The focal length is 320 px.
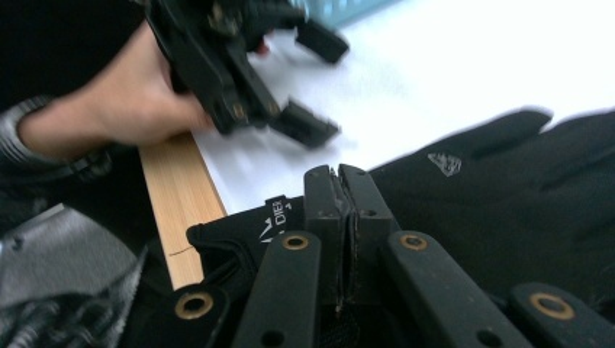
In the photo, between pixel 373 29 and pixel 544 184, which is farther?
pixel 373 29

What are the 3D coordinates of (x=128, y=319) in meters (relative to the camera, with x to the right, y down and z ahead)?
(-0.148, 0.121, 0.260)

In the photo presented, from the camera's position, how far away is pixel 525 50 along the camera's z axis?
9.14 inches

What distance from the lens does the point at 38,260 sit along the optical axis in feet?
3.35

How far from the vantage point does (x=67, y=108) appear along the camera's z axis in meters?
0.24

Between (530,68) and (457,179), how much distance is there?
0.11 meters

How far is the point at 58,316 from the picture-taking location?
0.27 m

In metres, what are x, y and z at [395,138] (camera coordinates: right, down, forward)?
(0.059, -0.023, 0.210)

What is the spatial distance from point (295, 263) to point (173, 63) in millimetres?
164

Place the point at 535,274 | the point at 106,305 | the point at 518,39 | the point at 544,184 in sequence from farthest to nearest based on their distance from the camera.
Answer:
the point at 106,305
the point at 518,39
the point at 544,184
the point at 535,274

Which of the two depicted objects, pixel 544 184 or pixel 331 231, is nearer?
pixel 331 231

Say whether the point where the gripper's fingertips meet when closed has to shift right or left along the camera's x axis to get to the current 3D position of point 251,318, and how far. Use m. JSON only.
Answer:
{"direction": "left", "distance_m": 0.018}

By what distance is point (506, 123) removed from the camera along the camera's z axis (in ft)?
0.63

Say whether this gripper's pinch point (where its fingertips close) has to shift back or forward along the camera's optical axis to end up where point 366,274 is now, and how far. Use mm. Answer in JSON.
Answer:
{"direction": "back", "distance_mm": 34}

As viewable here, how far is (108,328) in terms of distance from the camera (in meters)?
0.26

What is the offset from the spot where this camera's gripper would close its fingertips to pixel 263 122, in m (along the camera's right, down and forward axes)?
(-0.034, -0.036, 0.070)

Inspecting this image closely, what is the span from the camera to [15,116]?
0.26 m

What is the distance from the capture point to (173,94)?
21.2 centimetres

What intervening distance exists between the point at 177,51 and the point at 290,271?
0.16 meters

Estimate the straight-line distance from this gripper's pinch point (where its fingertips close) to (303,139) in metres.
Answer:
0.09

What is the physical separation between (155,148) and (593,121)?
1.032ft

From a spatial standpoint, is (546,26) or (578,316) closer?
(578,316)

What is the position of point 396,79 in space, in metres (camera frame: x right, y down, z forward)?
(0.068, -0.072, 0.240)

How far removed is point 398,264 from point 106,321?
0.30 m

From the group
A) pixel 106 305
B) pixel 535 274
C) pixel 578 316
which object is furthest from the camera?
pixel 106 305

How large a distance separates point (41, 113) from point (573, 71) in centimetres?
39.9

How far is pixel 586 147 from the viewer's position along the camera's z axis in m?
0.18
